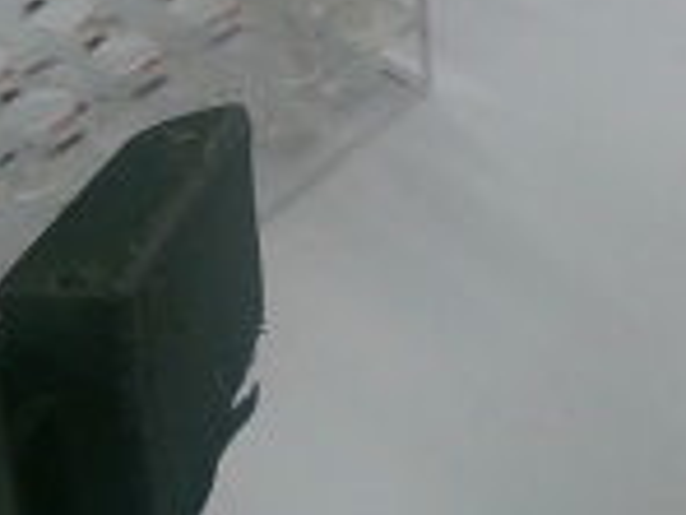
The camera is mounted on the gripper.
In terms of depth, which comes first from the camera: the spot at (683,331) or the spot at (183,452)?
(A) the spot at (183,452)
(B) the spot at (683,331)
(A) the spot at (183,452)
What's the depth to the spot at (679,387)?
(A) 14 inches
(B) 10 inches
(B) 10 inches
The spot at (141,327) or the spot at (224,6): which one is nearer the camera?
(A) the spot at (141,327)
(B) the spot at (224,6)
(A) the spot at (141,327)
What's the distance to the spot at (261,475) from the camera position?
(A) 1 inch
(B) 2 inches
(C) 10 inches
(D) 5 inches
(C) 10 inches
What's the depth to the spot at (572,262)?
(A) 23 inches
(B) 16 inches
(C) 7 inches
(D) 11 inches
(D) 11 inches
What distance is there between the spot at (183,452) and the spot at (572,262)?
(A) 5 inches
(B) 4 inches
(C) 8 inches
(C) 8 inches
